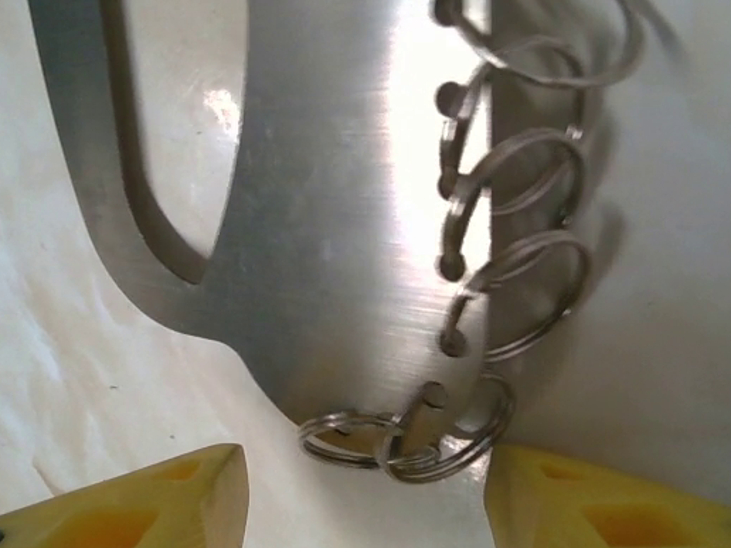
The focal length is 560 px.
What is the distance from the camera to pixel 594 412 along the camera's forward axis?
0.277 feet

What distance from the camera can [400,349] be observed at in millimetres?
80

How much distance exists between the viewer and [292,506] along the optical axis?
11.0 centimetres

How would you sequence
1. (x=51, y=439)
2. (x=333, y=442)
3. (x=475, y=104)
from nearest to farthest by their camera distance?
1. (x=475, y=104)
2. (x=333, y=442)
3. (x=51, y=439)

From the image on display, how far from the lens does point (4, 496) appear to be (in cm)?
14.3

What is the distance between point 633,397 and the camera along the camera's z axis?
82mm

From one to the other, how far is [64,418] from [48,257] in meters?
0.04

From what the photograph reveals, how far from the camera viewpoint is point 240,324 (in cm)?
9.4

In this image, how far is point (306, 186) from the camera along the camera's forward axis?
3.10 inches

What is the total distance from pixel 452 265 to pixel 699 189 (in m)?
0.03

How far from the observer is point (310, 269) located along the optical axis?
0.273 feet

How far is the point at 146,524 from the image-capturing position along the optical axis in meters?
0.07

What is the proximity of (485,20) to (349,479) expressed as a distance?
8.0 cm

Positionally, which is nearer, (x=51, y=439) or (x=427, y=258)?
(x=427, y=258)

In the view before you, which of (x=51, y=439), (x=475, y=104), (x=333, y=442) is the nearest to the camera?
(x=475, y=104)

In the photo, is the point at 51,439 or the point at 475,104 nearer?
the point at 475,104

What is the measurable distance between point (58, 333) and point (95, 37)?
0.204ft

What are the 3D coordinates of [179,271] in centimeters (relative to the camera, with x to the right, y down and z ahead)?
(-3.4, -0.1, 10.2)

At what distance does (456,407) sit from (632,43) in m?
0.05

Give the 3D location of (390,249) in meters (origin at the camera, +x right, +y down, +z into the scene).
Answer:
(0.003, -0.003, 0.076)

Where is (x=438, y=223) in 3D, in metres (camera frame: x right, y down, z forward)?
(0.009, -0.007, 0.072)

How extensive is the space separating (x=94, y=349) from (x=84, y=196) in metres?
0.03
